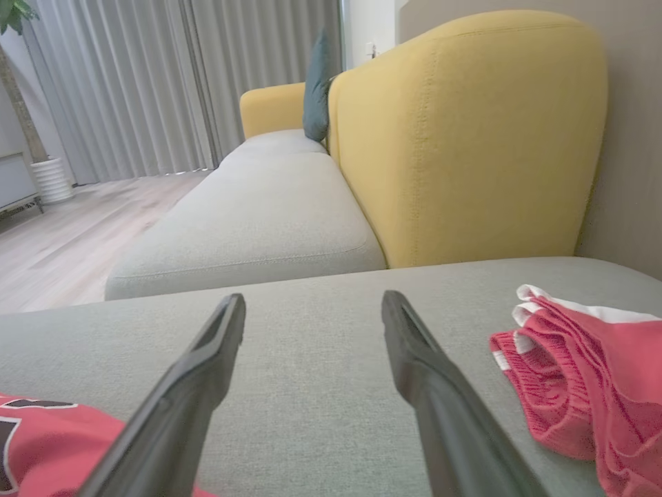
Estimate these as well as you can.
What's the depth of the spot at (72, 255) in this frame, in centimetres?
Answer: About 171.3 cm.
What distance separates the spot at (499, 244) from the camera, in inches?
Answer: The camera is 22.8 in from the spot at (499, 244).
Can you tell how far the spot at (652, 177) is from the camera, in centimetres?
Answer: Roughly 49.0 cm from the viewpoint.
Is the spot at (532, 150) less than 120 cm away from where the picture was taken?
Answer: Yes
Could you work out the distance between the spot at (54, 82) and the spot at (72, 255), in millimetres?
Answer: About 2704 mm.
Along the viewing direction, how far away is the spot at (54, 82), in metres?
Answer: Depth: 3.286 m.
